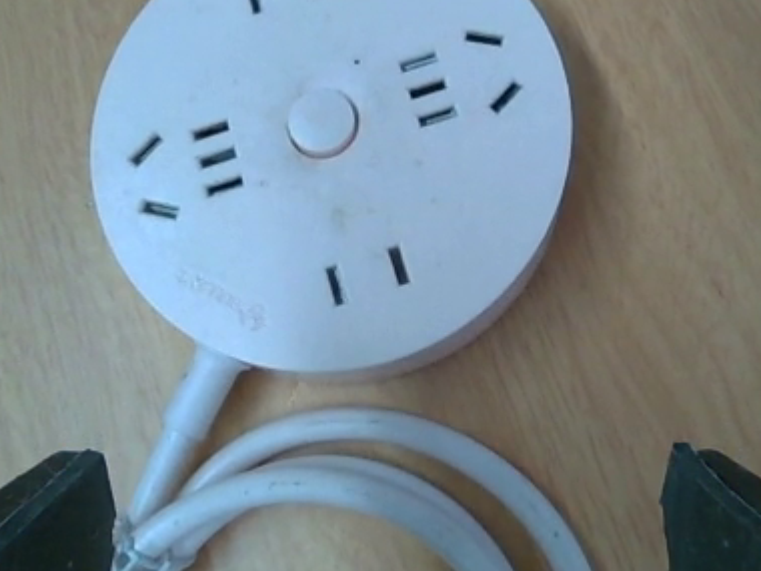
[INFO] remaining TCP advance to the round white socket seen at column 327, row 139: 79 mm
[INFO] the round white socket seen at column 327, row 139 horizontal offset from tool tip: 12 mm left
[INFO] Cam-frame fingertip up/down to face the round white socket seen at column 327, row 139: up
